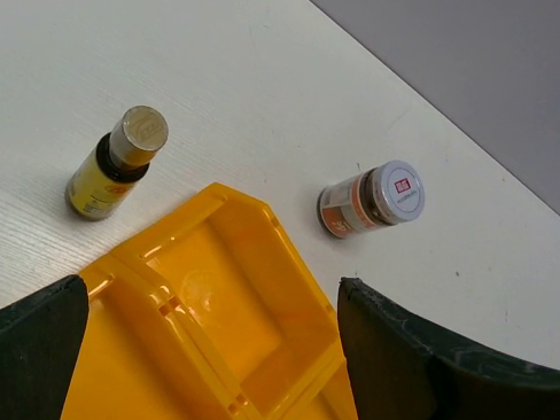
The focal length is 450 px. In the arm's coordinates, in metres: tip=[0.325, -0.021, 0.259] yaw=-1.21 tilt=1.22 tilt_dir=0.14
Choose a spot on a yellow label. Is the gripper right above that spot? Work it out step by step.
Yellow label: pixel (93, 194)
Going straight down, the gripper lands at: (65, 329)
Offset right in the picture ≈ -0.002 m
Offset up in the picture ≈ 0.092 m
Picture right, in the arm's axes = (cos(yaw), sin(yaw)) = (cos(-1.21), sin(-1.21)) = (0.353, -0.936)
Picture up, in the arm's axes = (-sin(yaw), cos(yaw)) = (0.936, 0.353)
Move = offset right · picture right + offset up · picture up = -0.002 · (0.353, -0.936) + 0.092 · (0.936, 0.353) = (0.085, 0.034) m
New position = tip + move = (0.325, -0.021) + (0.085, 0.034) = (0.410, 0.013) m
Distance to move = √(0.085² + 0.034²) = 0.092 m
Lined up (within 0.02 m)? 0.092 ≥ 0.02, so no
